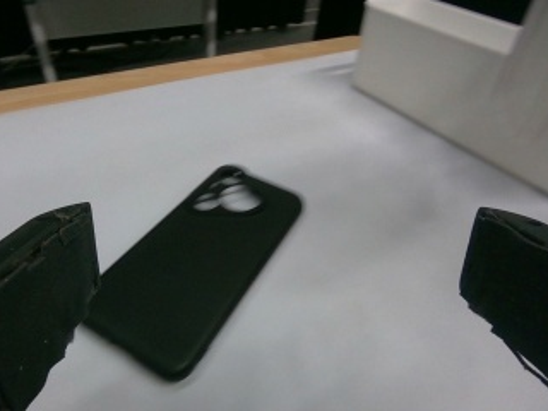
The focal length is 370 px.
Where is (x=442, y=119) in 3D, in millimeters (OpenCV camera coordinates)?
(169, -87, 389)

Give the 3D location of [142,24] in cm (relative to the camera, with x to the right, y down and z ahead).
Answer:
(-57.6, -79.4, 157.9)

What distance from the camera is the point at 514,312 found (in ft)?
0.268

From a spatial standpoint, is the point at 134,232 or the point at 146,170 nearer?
the point at 134,232

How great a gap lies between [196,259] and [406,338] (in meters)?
0.130

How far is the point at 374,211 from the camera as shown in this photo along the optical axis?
0.974 feet

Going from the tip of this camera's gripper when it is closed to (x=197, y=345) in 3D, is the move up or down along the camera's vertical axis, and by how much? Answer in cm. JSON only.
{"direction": "down", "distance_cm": 6.4}

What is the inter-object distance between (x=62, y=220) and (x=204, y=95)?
35.7 centimetres

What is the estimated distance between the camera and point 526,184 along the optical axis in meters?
0.354

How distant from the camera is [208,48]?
5.822 ft

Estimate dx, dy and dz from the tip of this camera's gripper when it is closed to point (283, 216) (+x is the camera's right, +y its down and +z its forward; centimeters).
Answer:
(0.5, 0.1, 15.2)

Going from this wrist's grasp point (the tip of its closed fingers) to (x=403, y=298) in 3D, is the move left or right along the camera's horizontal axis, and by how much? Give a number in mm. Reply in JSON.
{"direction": "right", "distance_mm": 78}

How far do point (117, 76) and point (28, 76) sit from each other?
1518mm

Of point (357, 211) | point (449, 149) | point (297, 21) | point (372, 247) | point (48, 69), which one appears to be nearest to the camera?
point (372, 247)

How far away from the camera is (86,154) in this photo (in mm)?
301

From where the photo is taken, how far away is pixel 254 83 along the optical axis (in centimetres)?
44.6

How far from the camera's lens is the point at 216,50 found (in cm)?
212.1

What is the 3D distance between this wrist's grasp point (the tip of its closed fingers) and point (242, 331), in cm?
11.2

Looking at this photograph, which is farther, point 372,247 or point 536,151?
point 536,151

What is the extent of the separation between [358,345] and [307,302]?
0.036 metres

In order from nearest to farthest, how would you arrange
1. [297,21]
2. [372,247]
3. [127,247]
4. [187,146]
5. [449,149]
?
[127,247], [372,247], [187,146], [449,149], [297,21]

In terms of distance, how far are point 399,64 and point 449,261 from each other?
0.231 m

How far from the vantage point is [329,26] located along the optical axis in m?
1.454

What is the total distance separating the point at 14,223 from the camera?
0.776ft

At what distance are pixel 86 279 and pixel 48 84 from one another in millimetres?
440

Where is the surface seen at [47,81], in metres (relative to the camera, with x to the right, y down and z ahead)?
(-0.953, -0.522, 1.474)

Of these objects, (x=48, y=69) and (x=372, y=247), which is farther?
(x=48, y=69)
